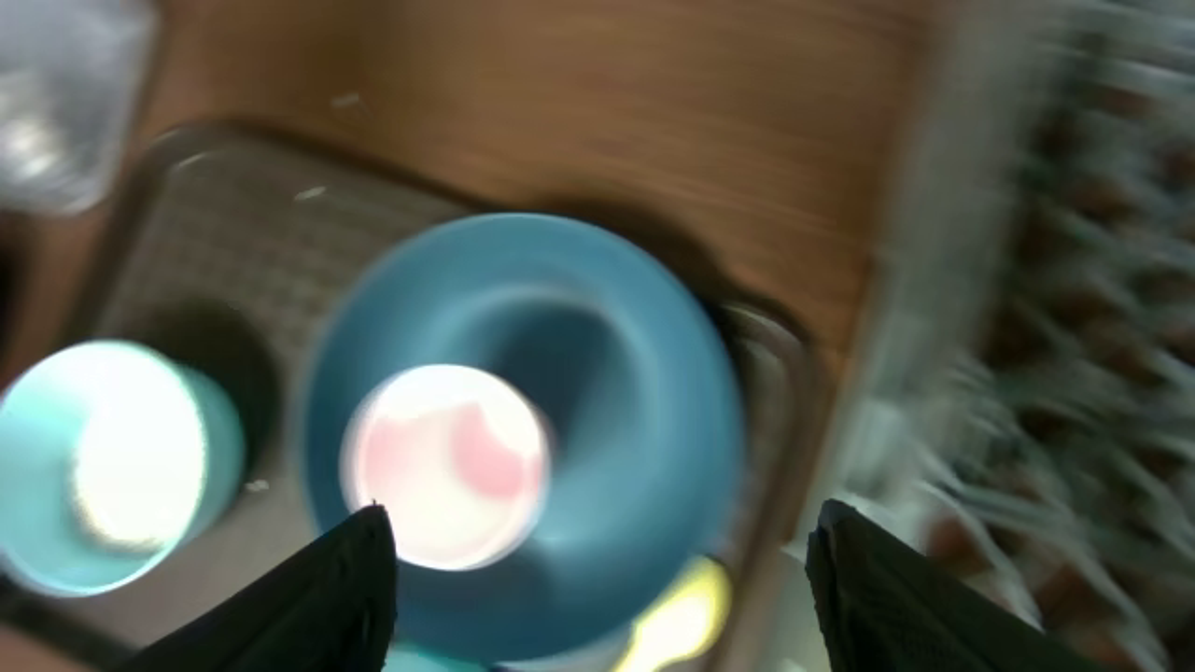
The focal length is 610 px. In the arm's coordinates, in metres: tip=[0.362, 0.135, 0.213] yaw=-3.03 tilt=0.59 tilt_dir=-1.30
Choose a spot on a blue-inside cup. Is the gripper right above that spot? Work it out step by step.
Blue-inside cup: at (101, 374)
Going straight down, the gripper lands at: (636, 467)
Error right in the picture ≈ -0.273 m
Error up in the picture ≈ 0.044 m
Picture right, in the arm's axes = (cos(yaw), sin(yaw)) = (cos(-3.03), sin(-3.03)) = (-0.994, -0.111)
Picture up, in the arm's axes = (-sin(yaw), cos(yaw)) = (0.111, -0.994)
Move = error right × picture right + error up × picture up = -0.273 × (-0.994, -0.111) + 0.044 × (0.111, -0.994) = (0.276, -0.013) m
Target = tip + move = (0.362, 0.135) + (0.276, -0.013) = (0.638, 0.122) m
Distance to move = √(0.276² + (-0.013)²) = 0.276 m
Lined up (within 0.02 m)? 0.276 ≥ 0.02, so no
